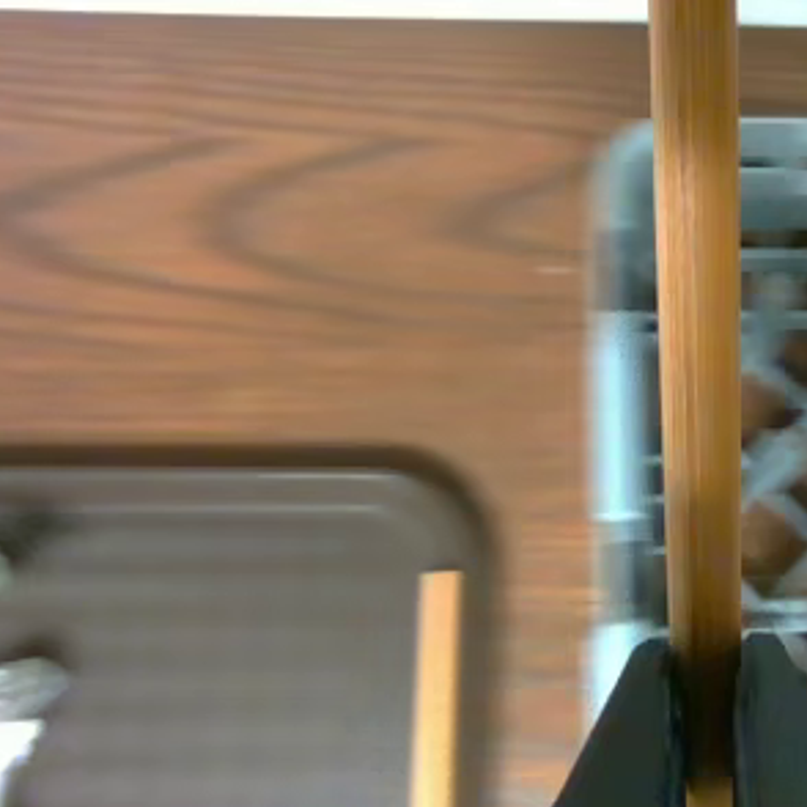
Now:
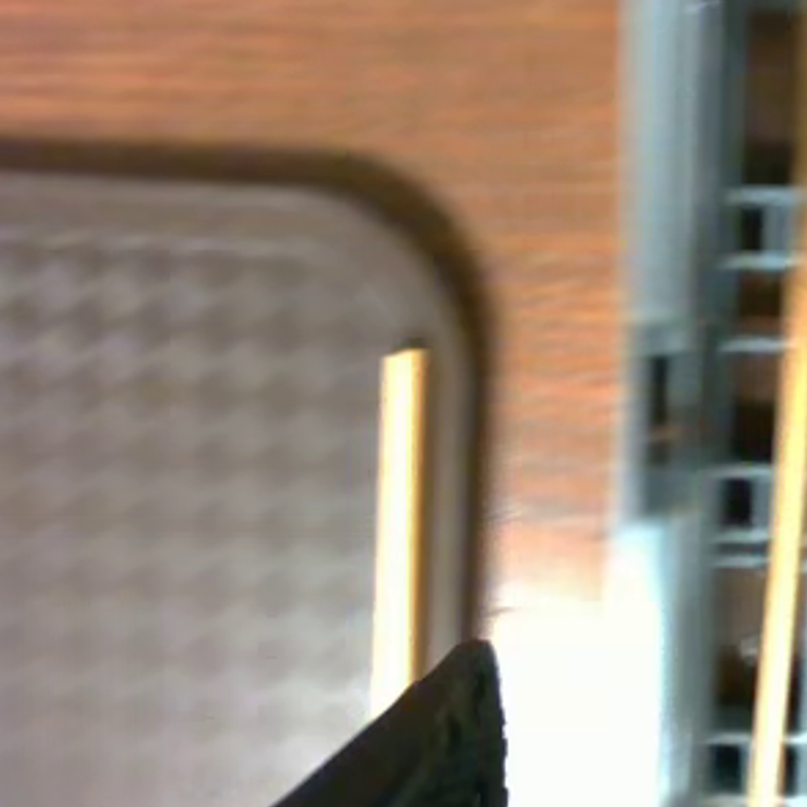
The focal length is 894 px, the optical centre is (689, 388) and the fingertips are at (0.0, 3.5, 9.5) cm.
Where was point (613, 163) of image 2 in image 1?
[577, 447]
